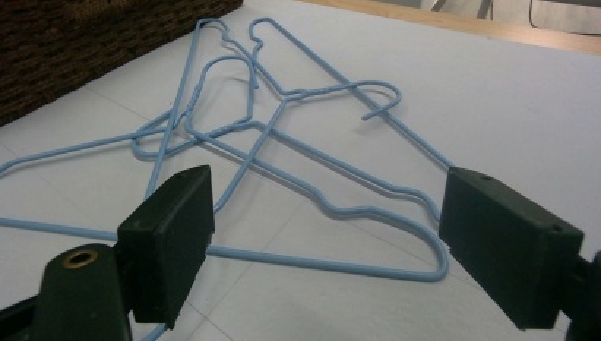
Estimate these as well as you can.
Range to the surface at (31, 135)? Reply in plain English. About 11.1 in.
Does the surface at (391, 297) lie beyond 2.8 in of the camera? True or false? true
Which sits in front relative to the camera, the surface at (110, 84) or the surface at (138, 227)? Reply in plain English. It's the surface at (138, 227).
